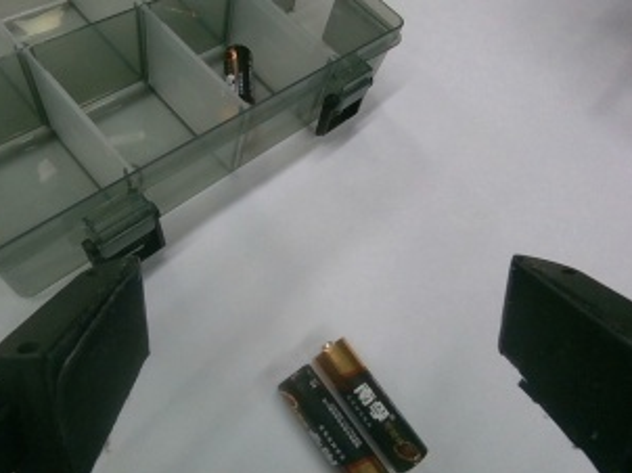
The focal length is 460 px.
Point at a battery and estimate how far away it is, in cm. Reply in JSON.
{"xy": [314, 407], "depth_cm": 15.5}
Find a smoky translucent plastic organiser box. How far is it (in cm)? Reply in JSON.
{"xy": [57, 114], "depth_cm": 16.9}
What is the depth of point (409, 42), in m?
0.268
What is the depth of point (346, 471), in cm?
15.0
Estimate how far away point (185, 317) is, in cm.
17.1
